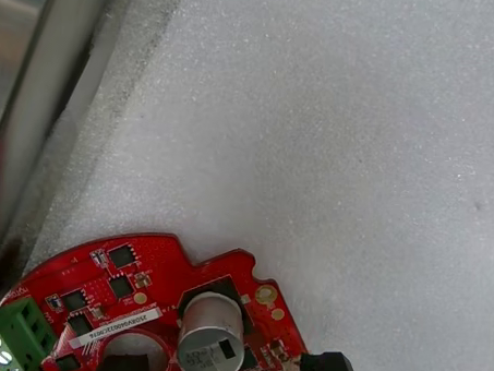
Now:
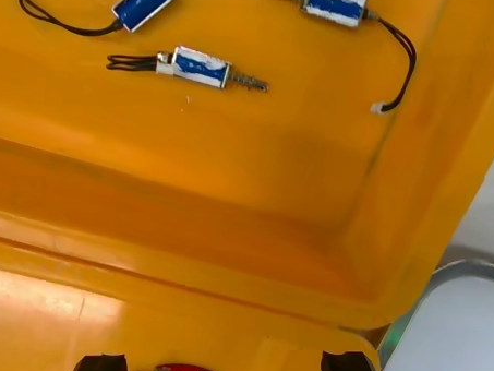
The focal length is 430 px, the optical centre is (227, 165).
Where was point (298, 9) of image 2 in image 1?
out of view
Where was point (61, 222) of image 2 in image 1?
out of view
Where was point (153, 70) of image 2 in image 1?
out of view
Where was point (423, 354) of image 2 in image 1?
[255, 91]
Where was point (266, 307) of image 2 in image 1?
out of view
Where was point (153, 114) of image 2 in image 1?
out of view
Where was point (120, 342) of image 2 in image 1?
out of view
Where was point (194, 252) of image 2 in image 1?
out of view
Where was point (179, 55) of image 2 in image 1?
out of view
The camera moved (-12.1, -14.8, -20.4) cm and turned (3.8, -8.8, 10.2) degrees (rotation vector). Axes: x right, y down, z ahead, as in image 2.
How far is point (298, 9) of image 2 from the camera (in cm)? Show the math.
Match in image 1: out of view, so can't triangulate
Estimated depth ≈ 22.5 cm
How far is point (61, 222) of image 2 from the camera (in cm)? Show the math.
Match in image 1: out of view, so can't triangulate
Estimated depth ≈ 20.0 cm
